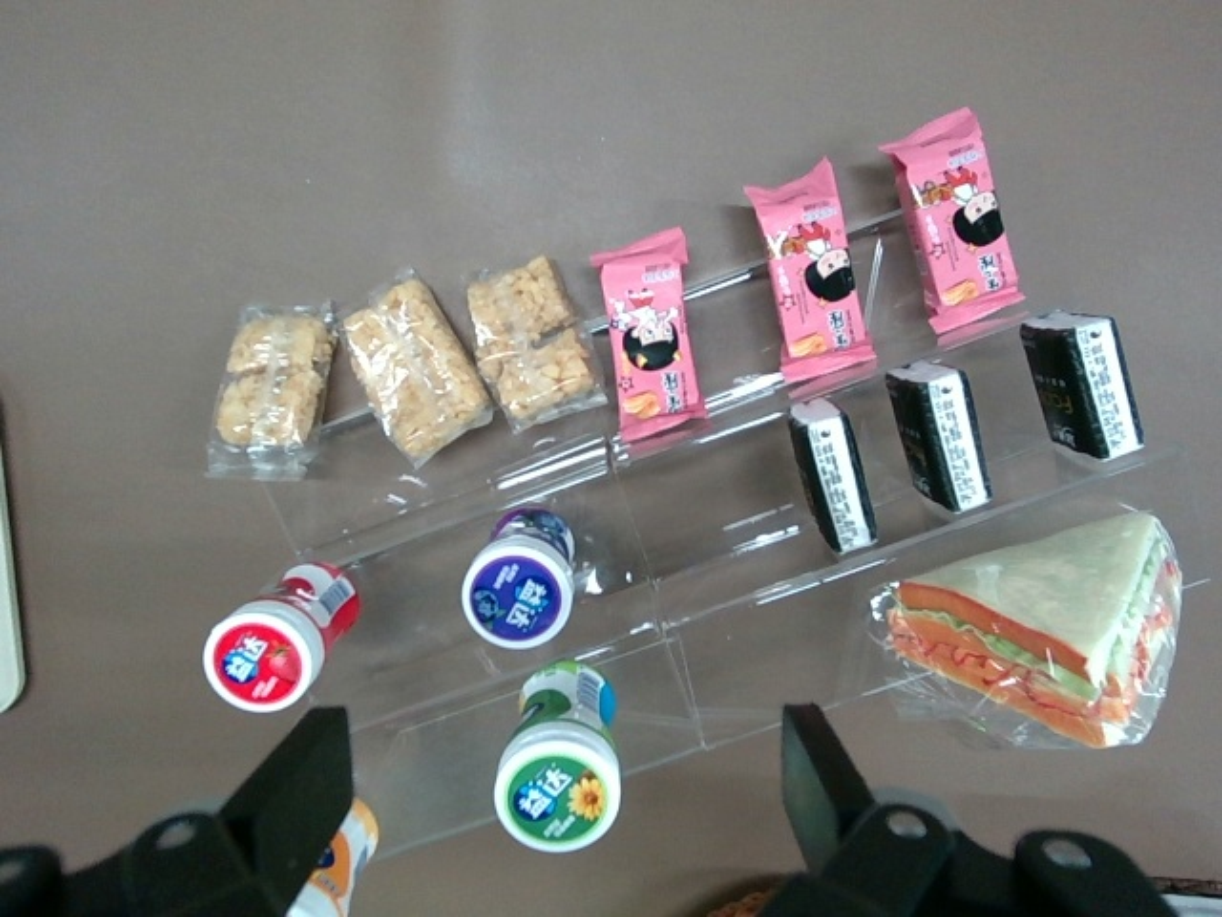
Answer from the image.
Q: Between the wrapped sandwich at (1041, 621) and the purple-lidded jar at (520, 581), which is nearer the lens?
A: When the purple-lidded jar at (520, 581) and the wrapped sandwich at (1041, 621) are compared by distance to the camera, the closer is the wrapped sandwich.
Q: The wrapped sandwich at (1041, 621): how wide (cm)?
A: For the wrapped sandwich at (1041, 621), the width is 11.8 centimeters.
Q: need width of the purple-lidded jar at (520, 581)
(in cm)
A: The purple-lidded jar at (520, 581) is roughly 5.3 centimeters across.
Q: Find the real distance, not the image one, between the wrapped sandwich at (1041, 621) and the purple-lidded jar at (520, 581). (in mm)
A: The wrapped sandwich at (1041, 621) and the purple-lidded jar at (520, 581) are 231 millimeters apart.
